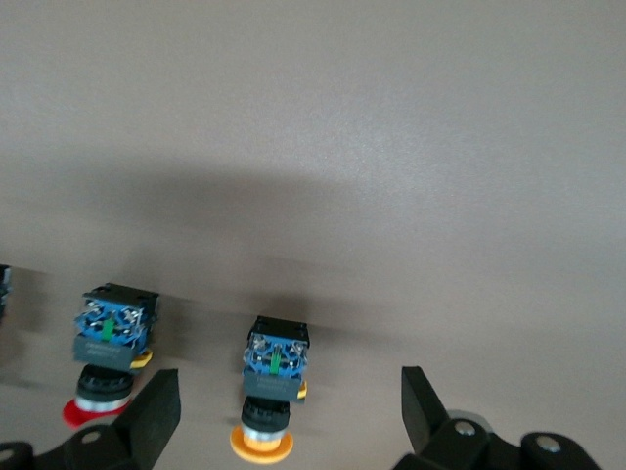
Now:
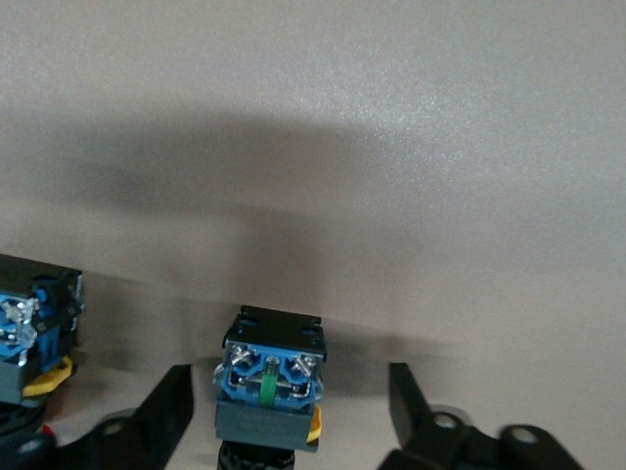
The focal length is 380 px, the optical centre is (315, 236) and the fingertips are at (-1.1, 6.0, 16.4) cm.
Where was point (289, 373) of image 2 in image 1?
[287, 354]
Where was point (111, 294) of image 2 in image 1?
[176, 309]
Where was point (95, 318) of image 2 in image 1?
[164, 324]
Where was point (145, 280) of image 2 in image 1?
[198, 300]
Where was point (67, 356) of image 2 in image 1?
[148, 348]
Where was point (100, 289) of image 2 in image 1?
[169, 306]
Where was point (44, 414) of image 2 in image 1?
[132, 385]
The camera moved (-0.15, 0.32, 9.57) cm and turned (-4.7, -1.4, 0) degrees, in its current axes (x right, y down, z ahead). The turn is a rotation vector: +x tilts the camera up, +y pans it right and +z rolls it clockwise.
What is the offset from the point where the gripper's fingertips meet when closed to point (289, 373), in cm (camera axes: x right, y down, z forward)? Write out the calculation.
Match in image 1: (287, 354)
Lens distortion: small
Without the rotation = (287, 354) rotated by (4.7, 1.4, 0) degrees = (297, 320)
Shift in y = 320 - 373 = -53 px
Pixels from centre = 320 - 236 = 84 px
Depth = (focal length * move down - pixels from centre * move ahead) / shift = (380 * 0.32 - 84 * 9.57) / (-53) = (121.6 - 803.88) / (-53) = -682.28 / (-53) = 12.9 cm
Right of the camera = (x - centre x) * depth / focal length = (289 - 315) * 12.9 / 380 = -0.9 cm
Down from the camera = (y - centre y) * depth / focal length = (373 - 236) * 12.9 / 380 = 4.7 cm
Offset = (right, down, depth) - fingertips = (-0.9, 4.7, 12.9) - (-1.1, 6.0, 16.4) = (0.2, -1.3, -3.5) cm
Is that point where the fingertips would close? maybe
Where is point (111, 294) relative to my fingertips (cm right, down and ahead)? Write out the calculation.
Match in image 1: (176, 309)
Lens distortion: small
Without the rotation = (176, 309) rotated by (4.7, 1.4, 0) degrees = (188, 277)
Shift in x = 188 - 111 = 77 px
Pixels from centre = 188 - 315 = -127 px
Depth = (focal length * move right - pixels from centre * move ahead) / shift = (380 * (-0.15) - (-127) * 9.57) / 77 = (-57 - (-1215.39)) / 77 = 1158.39 / 77 = 15.0 cm
Right of the camera = (x - centre x) * depth / focal length = (111 - 315) * 15.0 / 380 = -8.1 cm
Down from the camera = (y - centre y) * depth / focal length = (294 - 236) * 15.0 / 380 = 2.3 cm
Offset = (right, down, depth) - fingertips = (-8.1, 2.3, 15.0) - (-1.1, 6.0, 16.4) = (-7.0, -3.7, -1.4) cm
Is that point where the fingertips would close? no
